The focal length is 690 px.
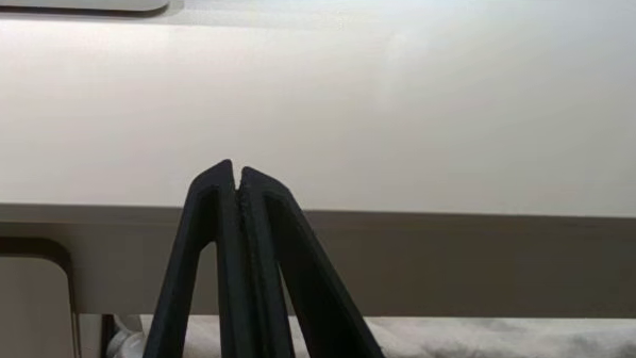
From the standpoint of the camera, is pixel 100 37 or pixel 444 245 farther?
pixel 100 37

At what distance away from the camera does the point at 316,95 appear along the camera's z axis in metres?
0.489

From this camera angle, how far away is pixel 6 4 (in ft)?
1.661

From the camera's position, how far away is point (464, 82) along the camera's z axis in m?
0.538

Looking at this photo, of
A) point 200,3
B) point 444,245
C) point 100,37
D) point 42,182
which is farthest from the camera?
point 200,3

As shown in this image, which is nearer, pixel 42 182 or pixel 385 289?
pixel 42 182

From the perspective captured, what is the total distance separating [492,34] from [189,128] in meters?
0.289

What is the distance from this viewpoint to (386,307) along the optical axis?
0.466 m

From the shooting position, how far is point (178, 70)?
485 mm

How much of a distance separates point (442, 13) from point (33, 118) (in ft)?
1.193

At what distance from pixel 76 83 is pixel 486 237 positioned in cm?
27.8

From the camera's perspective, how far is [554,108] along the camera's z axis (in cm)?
52.8

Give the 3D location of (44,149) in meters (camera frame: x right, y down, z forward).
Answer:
(-0.163, -0.018, 0.392)

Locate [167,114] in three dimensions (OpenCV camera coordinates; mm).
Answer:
(-98, -42, 441)

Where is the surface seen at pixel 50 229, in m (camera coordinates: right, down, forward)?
(-0.152, 0.028, 0.374)

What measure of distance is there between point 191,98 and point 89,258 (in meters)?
0.131

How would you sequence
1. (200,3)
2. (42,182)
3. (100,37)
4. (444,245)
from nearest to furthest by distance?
(42,182)
(444,245)
(100,37)
(200,3)

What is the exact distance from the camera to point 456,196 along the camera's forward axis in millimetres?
428

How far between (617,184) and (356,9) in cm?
25.0

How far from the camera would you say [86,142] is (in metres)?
0.405

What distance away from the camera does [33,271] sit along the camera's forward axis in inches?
14.80

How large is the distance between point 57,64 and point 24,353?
0.658 ft
